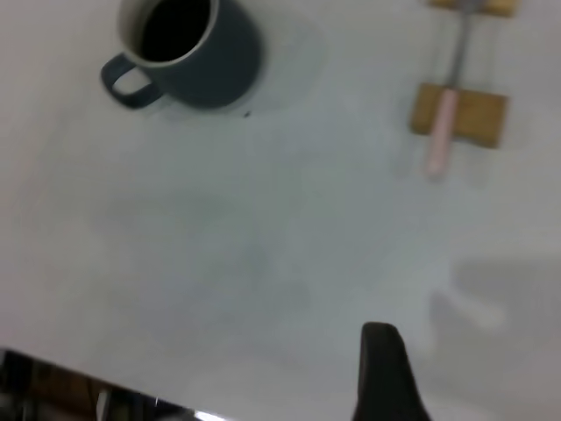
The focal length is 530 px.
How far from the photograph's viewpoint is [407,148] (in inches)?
16.04

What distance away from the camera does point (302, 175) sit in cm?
42.4

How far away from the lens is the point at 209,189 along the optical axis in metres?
0.442

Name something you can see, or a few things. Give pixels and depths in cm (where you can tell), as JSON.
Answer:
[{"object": "cup", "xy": [188, 53]}, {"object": "spoon", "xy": [443, 132], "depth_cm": 37.1}]

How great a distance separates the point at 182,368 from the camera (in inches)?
16.76

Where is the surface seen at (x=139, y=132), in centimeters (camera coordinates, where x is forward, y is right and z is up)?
(46.6, -11.9, 7.2)

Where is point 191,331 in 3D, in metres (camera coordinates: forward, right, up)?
(0.428, -0.068, -0.094)

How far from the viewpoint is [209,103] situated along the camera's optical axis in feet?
1.408

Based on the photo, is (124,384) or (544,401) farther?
(124,384)

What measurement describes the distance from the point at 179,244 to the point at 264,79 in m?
0.154

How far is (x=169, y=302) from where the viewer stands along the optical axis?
0.436 meters

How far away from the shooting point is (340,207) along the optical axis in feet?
1.354

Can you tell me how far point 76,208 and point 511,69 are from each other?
370 mm

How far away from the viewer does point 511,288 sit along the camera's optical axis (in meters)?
0.374

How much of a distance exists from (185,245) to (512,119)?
26.9cm

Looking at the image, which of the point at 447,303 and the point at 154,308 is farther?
the point at 154,308

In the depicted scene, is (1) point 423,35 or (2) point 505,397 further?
(1) point 423,35

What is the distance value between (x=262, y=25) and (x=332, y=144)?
0.401 feet
